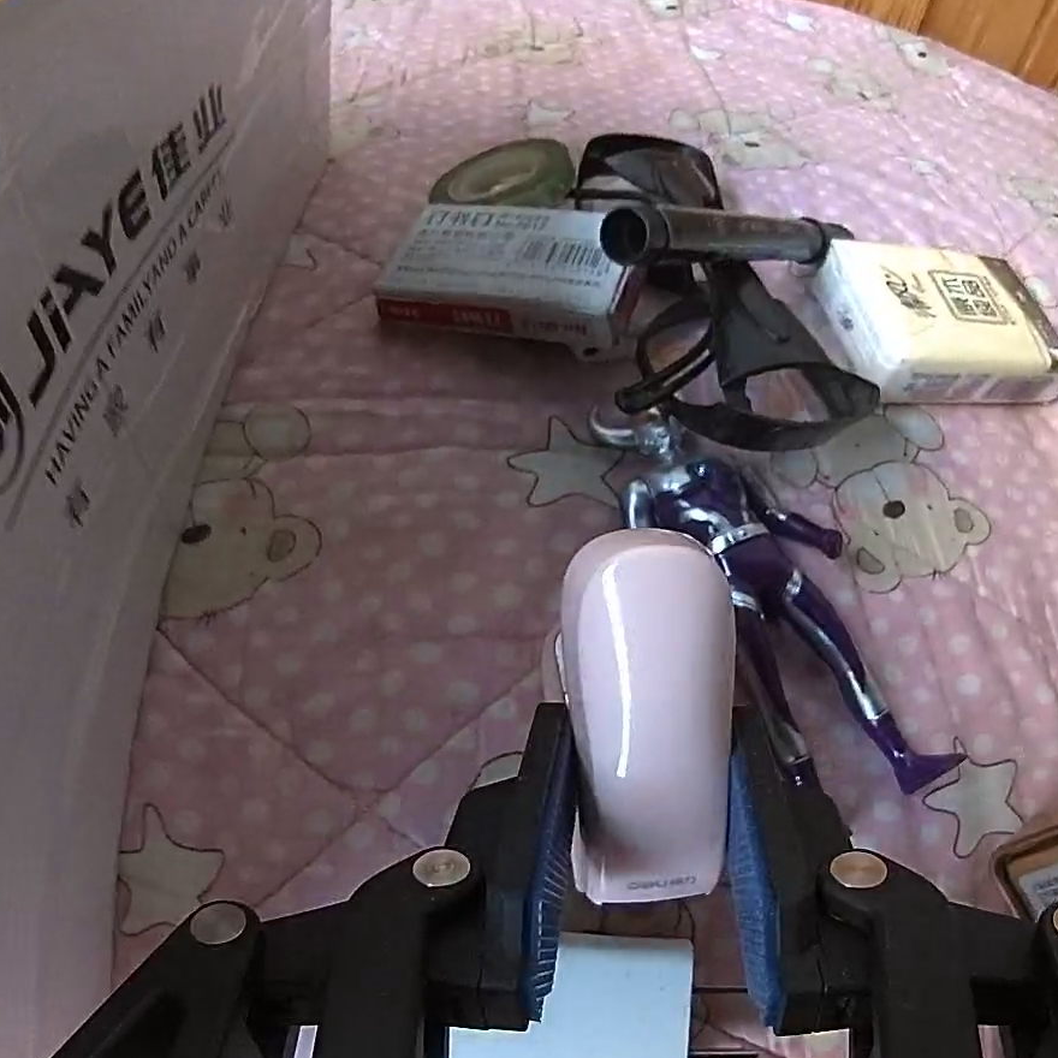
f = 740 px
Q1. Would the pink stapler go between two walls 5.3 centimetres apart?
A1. Yes

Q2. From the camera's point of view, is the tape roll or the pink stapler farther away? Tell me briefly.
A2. Looks like the tape roll.

